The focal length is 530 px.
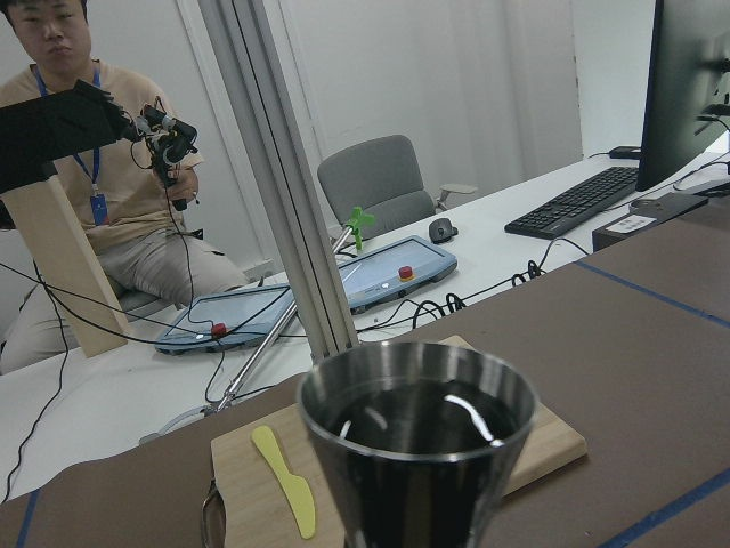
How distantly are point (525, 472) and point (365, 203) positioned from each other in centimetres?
172.0

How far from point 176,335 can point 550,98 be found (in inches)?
78.20

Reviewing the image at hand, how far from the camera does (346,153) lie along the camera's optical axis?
2045 millimetres

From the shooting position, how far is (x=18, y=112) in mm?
1011

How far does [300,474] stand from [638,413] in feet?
1.10

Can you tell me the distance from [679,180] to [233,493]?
3.924 feet

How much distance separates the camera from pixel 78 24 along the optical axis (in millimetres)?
1385

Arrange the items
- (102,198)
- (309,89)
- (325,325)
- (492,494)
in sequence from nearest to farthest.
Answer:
(492,494) → (325,325) → (102,198) → (309,89)

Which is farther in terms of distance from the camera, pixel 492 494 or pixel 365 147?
pixel 365 147

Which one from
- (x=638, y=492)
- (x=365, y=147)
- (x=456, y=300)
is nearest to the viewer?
(x=638, y=492)

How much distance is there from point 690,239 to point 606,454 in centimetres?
47.4

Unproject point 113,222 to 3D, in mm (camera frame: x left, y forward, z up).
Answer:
(749, 1576, 163)

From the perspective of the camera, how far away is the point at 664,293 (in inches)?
26.93

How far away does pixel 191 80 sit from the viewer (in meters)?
2.30

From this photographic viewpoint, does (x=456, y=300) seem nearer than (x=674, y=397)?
No

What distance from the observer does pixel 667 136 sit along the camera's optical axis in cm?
91.2

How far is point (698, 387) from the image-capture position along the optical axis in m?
0.52

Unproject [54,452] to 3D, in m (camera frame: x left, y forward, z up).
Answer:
(0.524, 0.888, -0.295)

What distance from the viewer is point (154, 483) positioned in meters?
0.59

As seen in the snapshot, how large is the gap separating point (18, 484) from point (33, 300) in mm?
727

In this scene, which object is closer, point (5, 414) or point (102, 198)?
point (5, 414)

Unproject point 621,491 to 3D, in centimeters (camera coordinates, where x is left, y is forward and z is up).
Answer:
(-21.2, 44.0, -17.8)

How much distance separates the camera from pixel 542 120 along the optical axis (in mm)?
2457
